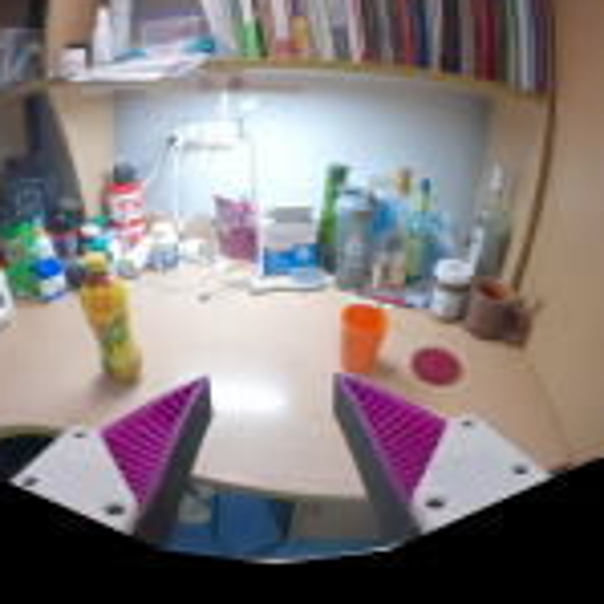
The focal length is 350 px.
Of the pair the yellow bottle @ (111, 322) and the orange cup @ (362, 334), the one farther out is the orange cup.
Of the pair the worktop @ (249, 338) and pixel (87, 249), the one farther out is pixel (87, 249).
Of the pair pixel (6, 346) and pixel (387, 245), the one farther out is pixel (387, 245).
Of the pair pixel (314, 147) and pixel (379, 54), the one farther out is pixel (314, 147).
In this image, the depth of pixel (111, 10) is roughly 0.469 m.
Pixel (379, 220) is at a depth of 0.710 m.
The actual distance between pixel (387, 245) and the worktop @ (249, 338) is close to 0.347 m.
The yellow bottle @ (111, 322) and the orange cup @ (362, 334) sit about 0.358 m from each other.
